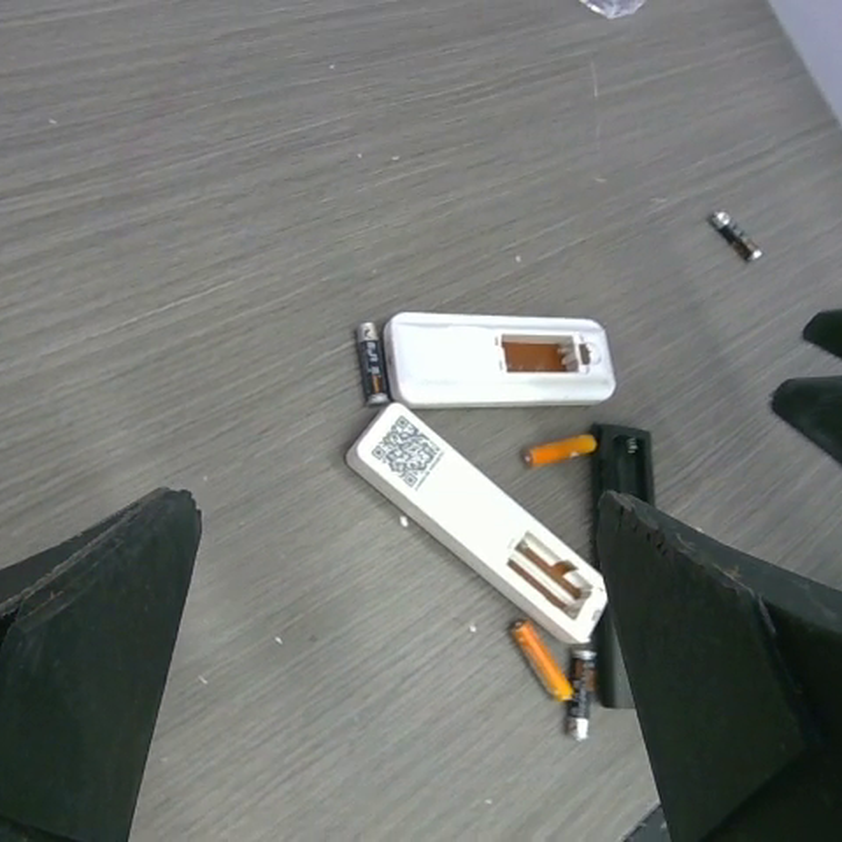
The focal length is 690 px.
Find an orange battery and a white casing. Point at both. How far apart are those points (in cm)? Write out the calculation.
Orange battery: pixel (548, 674), depth ≈ 33.4 cm
White casing: pixel (435, 486), depth ≈ 32.3 cm
Offset across the image ≈ 10.7 cm
Depth offset = 33.4 - 32.3 = 1.1 cm
Straight-line distance = √(offset across the image² + depth offset²) = √(10.7² + 1.1²) = 10.8 cm
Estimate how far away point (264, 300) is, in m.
0.34
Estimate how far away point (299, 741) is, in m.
0.29
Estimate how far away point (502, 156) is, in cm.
42.0
